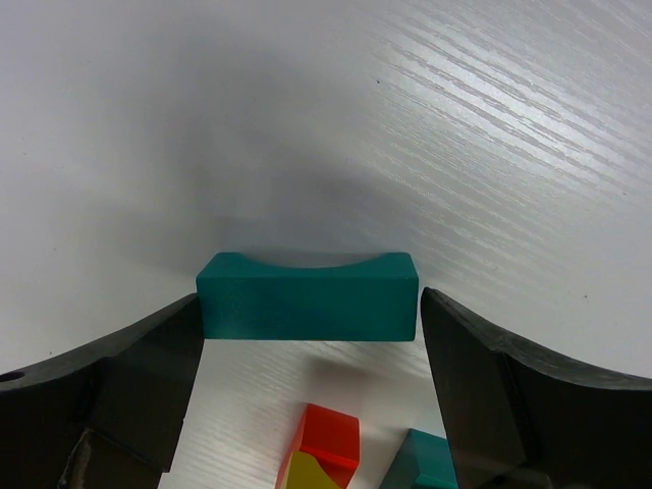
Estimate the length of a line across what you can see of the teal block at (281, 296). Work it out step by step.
Real span ≈ 7.3 cm
Endpoints: (199, 296), (417, 296)
Span in the image = 417 - 199 = 218 px
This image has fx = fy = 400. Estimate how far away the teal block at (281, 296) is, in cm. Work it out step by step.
Distance from the camera = focal length * real span / span in the image = 400 * 7.3 / 218 = 13.4 cm
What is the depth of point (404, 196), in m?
0.148
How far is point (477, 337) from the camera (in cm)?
9.6
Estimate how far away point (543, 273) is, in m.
0.155
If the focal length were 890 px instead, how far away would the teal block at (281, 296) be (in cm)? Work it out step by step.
Distance from the camera = focal length * real span / span in the image = 890 * 7.3 / 218 = 29.8 cm
